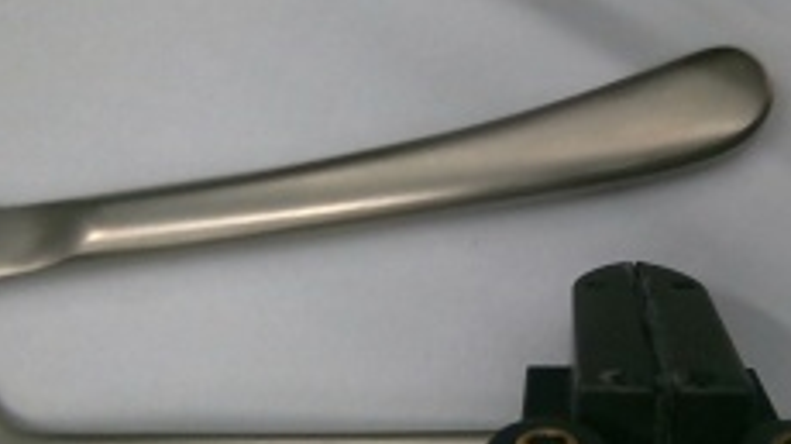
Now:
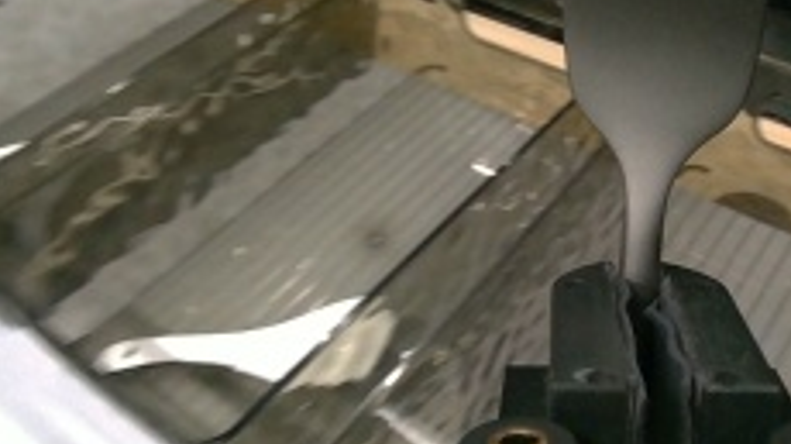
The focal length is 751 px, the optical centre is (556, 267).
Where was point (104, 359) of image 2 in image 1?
out of view
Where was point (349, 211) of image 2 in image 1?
out of view
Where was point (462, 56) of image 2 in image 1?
out of view
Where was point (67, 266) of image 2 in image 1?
out of view
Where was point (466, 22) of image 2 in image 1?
out of view
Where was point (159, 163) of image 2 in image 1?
out of view
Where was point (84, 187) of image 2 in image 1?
out of view
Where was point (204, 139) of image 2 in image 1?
out of view
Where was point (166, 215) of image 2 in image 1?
out of view
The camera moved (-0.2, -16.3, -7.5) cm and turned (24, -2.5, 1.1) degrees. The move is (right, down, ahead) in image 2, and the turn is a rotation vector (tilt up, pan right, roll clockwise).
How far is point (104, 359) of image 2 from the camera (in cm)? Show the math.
In image 1: out of view, so can't triangulate
Estimated depth ≈ 32.1 cm
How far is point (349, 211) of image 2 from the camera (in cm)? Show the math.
In image 1: out of view, so can't triangulate
Estimated depth ≈ 37.9 cm
